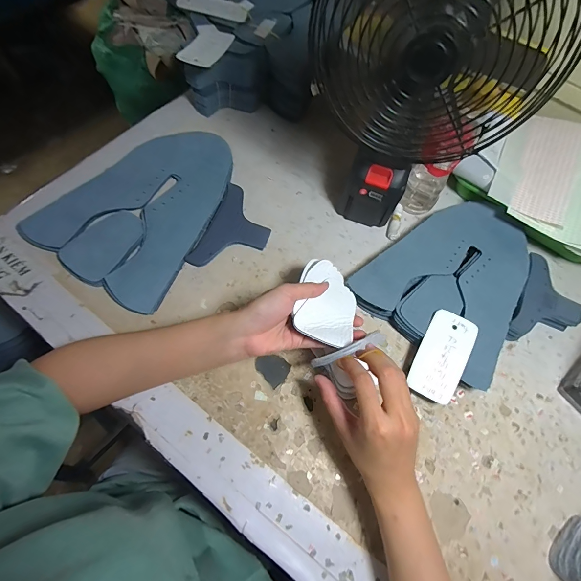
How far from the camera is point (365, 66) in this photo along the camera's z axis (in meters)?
0.287

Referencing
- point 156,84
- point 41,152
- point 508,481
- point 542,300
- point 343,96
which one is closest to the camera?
point 343,96

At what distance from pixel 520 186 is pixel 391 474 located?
42.5 centimetres

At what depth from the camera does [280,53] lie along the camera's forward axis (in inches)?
19.19

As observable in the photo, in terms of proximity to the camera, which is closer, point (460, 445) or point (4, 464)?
point (4, 464)

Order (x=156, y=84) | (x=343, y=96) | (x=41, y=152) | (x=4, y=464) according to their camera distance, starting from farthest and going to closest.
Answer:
1. (x=41, y=152)
2. (x=156, y=84)
3. (x=343, y=96)
4. (x=4, y=464)

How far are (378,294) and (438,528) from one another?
257 millimetres

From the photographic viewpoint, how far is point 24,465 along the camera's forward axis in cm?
26.8

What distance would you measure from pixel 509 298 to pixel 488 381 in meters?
0.113

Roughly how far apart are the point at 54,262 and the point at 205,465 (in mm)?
317

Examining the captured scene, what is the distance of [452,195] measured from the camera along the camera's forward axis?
53.7 cm

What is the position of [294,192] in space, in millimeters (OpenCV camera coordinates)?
(6, -151, 514)

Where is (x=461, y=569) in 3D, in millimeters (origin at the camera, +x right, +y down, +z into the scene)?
(170, 277, 329)

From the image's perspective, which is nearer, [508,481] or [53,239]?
[508,481]

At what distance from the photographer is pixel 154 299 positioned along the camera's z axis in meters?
0.418

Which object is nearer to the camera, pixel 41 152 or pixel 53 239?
pixel 53 239

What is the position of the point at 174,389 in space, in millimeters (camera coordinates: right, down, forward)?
(-133, 114, 382)

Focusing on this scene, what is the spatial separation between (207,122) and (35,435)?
49.5 cm

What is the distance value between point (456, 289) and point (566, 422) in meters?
0.199

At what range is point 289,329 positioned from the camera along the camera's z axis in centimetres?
34.8

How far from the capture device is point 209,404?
37.8 cm

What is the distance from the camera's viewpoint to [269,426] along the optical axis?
0.370 meters

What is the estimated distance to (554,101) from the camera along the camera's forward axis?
0.509 metres
